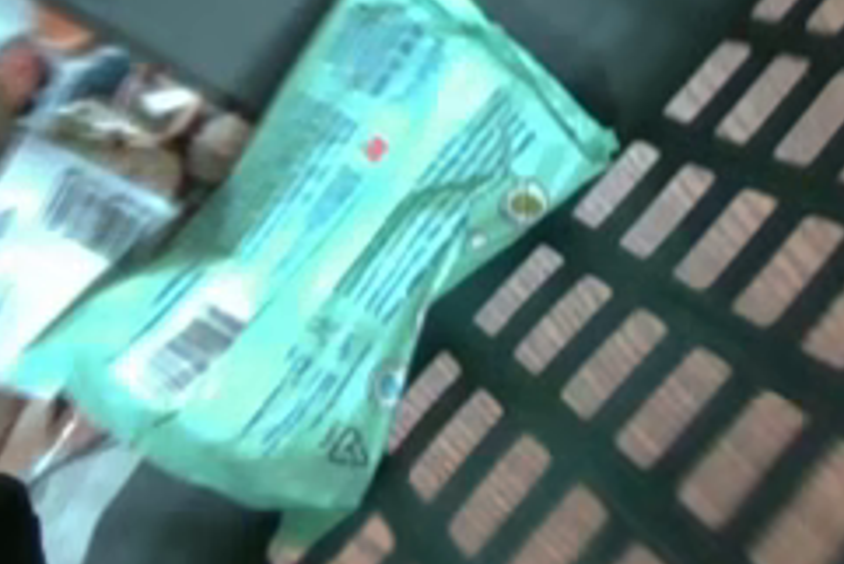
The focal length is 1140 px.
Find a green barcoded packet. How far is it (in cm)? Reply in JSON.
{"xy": [348, 218], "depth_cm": 25.8}
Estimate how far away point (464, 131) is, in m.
0.269
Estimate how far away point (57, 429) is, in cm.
24.8
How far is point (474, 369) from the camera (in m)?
0.270
